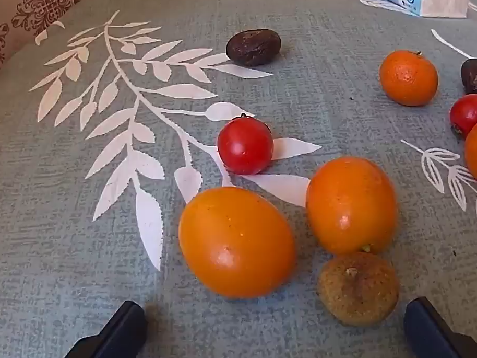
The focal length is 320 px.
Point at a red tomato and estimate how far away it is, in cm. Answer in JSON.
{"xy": [245, 144], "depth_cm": 14.1}
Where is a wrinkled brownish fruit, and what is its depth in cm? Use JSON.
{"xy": [358, 288], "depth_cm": 9.9}
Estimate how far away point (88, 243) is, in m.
0.130
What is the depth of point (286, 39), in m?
0.240
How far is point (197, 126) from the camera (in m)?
0.175
